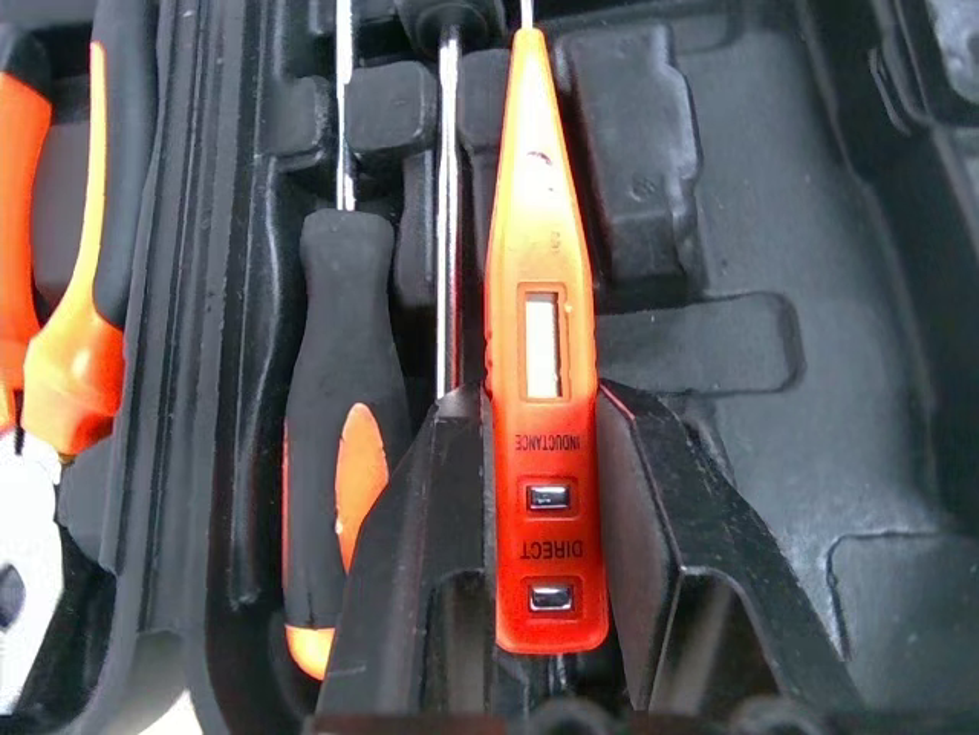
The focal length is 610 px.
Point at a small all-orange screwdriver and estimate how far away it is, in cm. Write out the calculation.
Location: (542, 375)
Edge pixels: (486, 329), (593, 325)
Size in the image = √((593 - 486)² + (329 - 325)²) = 107 px
True size ≈ 1.6 cm
Distance from the camera = focal length · true size / size in the image = 610 · 1.6 / 107 = 9.1 cm
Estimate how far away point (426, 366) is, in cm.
11.5
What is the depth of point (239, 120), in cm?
11.6
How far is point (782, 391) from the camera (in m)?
0.109
